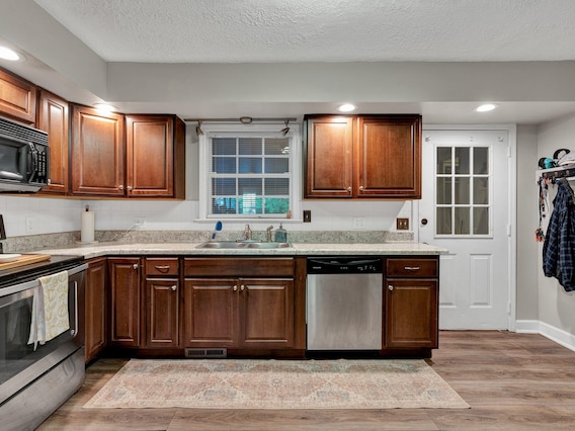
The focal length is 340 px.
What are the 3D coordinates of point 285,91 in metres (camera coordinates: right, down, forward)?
(-0.01, -1.00, 2.75)

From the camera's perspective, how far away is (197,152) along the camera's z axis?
134 inches

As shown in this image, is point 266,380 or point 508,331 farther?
point 508,331

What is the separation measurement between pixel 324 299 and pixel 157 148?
198 centimetres

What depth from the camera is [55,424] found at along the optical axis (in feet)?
6.25

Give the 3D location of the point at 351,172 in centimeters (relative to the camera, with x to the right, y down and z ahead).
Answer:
(57, -38, 305)

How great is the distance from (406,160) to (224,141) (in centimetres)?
177

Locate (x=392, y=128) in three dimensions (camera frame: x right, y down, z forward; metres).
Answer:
(0.93, -0.77, 3.05)

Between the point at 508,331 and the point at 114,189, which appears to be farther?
the point at 508,331

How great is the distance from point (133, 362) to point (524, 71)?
153 inches

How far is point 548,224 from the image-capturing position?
3328 mm

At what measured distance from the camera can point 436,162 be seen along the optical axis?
11.7 feet

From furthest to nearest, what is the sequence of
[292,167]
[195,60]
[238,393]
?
[292,167] → [195,60] → [238,393]

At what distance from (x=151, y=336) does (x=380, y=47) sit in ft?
9.30

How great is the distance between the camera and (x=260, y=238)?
337 cm

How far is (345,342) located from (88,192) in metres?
2.47

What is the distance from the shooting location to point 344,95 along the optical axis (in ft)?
9.02

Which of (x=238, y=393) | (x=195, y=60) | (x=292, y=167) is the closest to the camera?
(x=238, y=393)

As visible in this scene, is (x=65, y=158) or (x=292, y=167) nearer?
(x=65, y=158)

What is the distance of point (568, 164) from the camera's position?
118 inches

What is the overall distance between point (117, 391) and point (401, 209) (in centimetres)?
288

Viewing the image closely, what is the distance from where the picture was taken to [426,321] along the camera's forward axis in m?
2.76

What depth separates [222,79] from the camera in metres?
2.74
